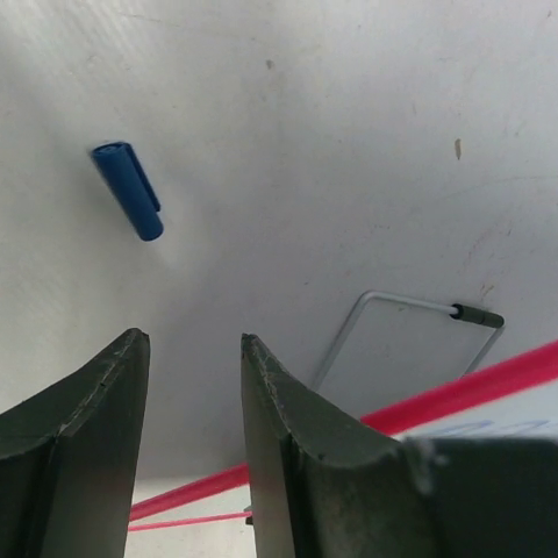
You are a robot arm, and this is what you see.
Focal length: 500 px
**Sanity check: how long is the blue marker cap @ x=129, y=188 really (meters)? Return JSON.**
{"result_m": 0.042}

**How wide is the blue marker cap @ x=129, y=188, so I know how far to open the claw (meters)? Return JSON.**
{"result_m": 0.014}

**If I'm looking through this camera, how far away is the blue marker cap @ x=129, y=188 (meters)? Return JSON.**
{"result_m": 0.189}

